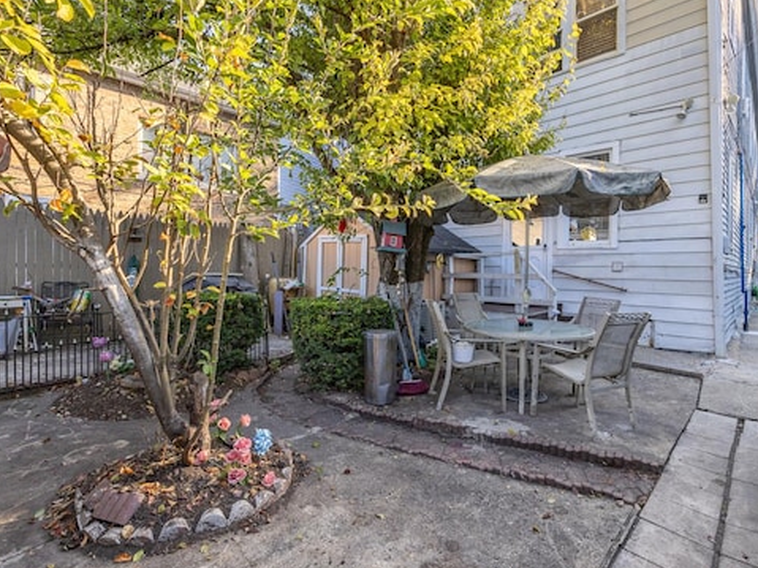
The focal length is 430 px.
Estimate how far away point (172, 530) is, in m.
2.232
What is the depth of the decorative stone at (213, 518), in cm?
230.3
